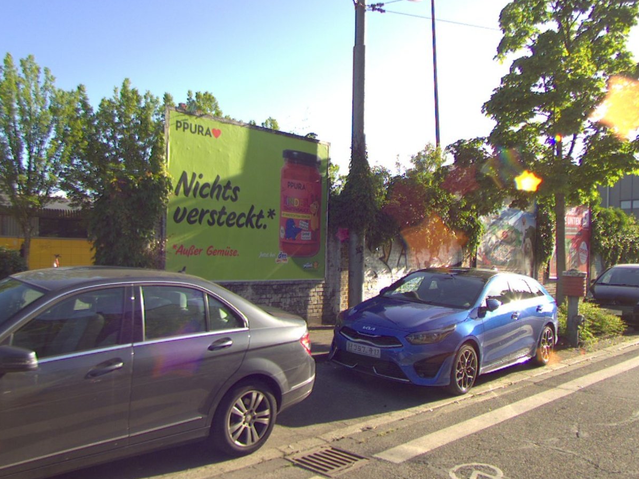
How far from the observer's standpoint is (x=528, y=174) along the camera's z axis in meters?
10.9

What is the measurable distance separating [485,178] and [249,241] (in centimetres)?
496

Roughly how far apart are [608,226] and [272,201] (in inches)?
660

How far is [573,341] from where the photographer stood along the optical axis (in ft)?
32.8

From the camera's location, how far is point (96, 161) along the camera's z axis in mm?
23394

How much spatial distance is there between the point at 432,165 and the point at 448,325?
7.87 meters

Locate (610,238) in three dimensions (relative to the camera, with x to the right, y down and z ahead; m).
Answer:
(10.94, -0.01, 20.99)

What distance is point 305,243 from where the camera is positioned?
32.7 feet

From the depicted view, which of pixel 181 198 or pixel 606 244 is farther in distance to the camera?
pixel 606 244

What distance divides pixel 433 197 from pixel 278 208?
4662 mm

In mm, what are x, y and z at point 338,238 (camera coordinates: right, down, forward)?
(367, -5, 10650)

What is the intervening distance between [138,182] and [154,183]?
0.77 feet

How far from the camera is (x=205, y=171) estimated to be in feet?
27.5

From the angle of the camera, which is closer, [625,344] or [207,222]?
[207,222]

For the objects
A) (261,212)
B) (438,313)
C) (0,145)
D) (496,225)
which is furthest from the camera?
(0,145)

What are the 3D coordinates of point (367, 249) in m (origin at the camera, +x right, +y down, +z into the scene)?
(0.99, 0.21, 11.30)

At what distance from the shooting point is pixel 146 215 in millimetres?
7510

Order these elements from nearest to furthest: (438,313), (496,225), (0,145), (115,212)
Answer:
(438,313)
(115,212)
(496,225)
(0,145)

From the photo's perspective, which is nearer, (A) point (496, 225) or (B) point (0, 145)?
(A) point (496, 225)

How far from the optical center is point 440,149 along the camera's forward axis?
12647mm

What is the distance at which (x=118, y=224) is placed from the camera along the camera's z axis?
7.21 metres

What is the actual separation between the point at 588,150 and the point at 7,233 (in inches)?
969

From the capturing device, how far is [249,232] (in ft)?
29.6
